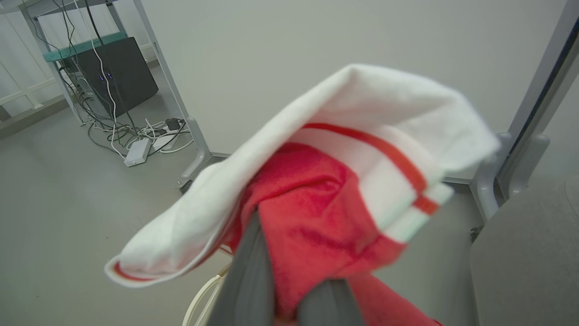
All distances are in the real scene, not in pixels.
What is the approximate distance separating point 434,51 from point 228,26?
1.710ft

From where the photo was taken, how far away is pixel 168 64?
74.4cm

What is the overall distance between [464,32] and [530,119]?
0.951 ft

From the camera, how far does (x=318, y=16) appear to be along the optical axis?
1.682 feet

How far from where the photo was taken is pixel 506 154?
0.565 metres

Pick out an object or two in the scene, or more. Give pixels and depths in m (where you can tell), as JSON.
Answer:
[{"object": "dark box", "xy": [119, 68], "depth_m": 1.668}, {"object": "fabric", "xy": [316, 204]}]

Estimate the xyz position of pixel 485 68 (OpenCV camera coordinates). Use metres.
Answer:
(0.441, -0.206, 0.464)

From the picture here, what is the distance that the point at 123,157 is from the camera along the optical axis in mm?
1195

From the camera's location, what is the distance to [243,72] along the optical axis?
671mm

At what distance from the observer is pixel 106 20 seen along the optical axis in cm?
165.0

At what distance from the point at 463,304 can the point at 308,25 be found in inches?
29.64

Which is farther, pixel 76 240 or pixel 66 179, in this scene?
pixel 66 179

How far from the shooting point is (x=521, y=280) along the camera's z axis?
261 millimetres

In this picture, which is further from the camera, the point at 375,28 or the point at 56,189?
the point at 56,189

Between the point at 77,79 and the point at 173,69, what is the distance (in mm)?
1270

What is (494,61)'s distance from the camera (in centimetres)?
45.1

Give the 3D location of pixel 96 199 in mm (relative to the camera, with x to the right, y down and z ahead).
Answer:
(-837, 170, 947)

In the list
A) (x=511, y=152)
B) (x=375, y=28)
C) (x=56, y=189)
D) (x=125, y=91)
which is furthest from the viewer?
(x=125, y=91)
